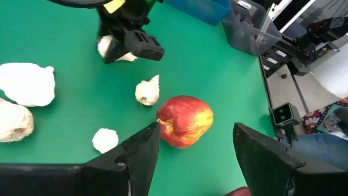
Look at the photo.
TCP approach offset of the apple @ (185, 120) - 11.1cm.
